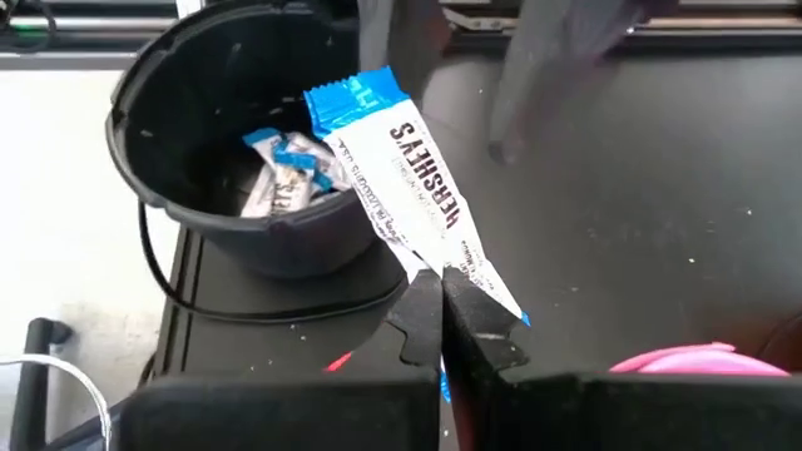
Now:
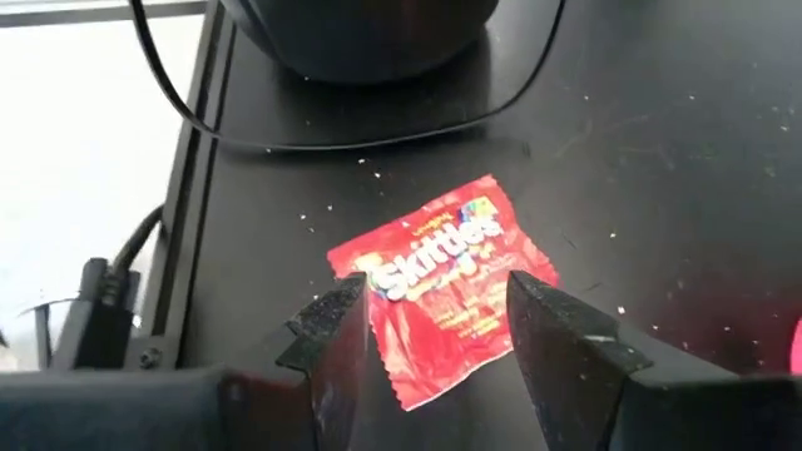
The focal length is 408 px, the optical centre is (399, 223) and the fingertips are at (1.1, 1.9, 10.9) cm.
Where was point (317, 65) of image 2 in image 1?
[264, 271]
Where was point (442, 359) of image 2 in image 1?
out of view
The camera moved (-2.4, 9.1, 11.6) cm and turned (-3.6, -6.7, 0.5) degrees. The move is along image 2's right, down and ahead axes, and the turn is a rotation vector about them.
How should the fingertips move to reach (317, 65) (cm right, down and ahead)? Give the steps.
In image 1: (264, 271)
Lens distortion: small
Corrected for the turn = (264, 271) rotated by (3.6, 6.7, -0.5) degrees = (316, 245)
Parallax in y = 245 − 65 = 180 px
Pixels from centre = 245 − 223 = 22 px
Depth = (focal length × move down − pixels from centre × move ahead) ÷ parallax = (408 × 9.1 − 22 × 11.6) ÷ 180 = (3712.8 − 255.2) ÷ 180 = 3457.6 ÷ 180 = 19.2 cm
Right of the camera = (x − centre x) × depth ÷ focal length = (317 − 399) × 19.2 ÷ 408 = -3.9 cm
Down from the camera = (y − centre y) × depth ÷ focal length = (65 − 223) × 19.2 ÷ 408 = -7.4 cm
From the fingertips = (right, down, depth) − fingertips = (-3.9, -7.4, 19.2) − (1.1, 1.9, 10.9) = (-5.0, -9.3, 8.3) cm
Between the fingers? no
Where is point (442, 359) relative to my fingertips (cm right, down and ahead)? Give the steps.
In image 1: out of view, so can't triangulate
Depth ≈ 16.0 cm
Right of the camera = (x − centre x) × depth ÷ focal length = (442 − 399) × 16.0 ÷ 408 = 1.7 cm
Down from the camera = (y − centre y) × depth ÷ focal length = (359 − 223) × 16.0 ÷ 408 = 5.3 cm
From the fingertips = (right, down, depth) − fingertips = (1.7, 5.3, 16.0) − (1.1, 1.9, 10.9) = (0.6, 3.4, 5.1) cm
Between the fingers? no
